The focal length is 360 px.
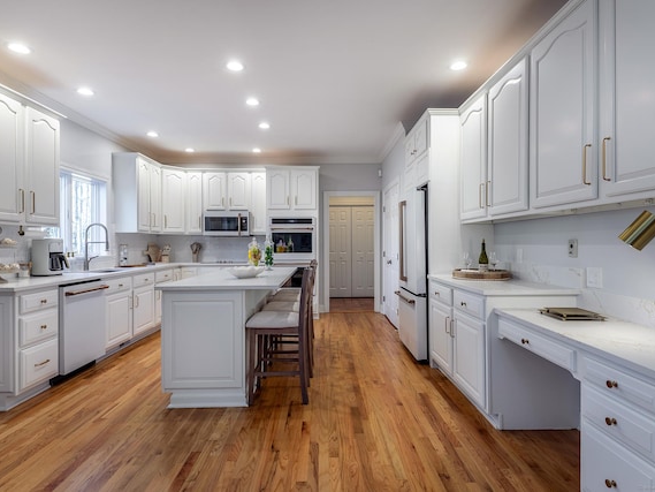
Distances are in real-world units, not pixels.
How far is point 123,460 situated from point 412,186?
130 inches

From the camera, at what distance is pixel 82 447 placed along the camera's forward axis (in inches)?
83.2

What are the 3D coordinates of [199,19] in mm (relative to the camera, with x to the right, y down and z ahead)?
(-855, -1518, 2401)

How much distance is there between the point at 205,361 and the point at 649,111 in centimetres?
284

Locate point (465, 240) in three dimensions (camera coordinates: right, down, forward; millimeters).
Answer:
(1283, -53, 3318)

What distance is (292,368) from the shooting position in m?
3.49

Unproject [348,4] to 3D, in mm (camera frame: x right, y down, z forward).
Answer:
(130, -1515, 2244)

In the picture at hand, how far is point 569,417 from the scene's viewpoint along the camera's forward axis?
228cm

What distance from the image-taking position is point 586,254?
2154 mm

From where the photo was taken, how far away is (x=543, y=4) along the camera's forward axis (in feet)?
7.36

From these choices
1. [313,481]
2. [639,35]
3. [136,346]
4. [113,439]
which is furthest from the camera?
[136,346]

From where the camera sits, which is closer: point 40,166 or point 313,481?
point 313,481

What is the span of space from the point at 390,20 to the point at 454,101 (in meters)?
1.73

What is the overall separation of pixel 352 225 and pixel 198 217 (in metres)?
3.60

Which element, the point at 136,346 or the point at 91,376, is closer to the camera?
the point at 91,376

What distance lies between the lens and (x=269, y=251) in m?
3.87

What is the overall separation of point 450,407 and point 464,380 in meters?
0.22

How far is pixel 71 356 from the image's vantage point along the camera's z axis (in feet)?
10.5

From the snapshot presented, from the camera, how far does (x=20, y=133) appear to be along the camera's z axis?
2960 millimetres

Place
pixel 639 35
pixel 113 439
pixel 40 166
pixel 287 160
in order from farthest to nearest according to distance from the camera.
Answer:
pixel 287 160 → pixel 40 166 → pixel 113 439 → pixel 639 35

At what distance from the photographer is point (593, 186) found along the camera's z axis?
5.61 ft

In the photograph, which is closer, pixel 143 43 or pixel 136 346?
pixel 143 43

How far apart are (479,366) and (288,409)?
1361 millimetres
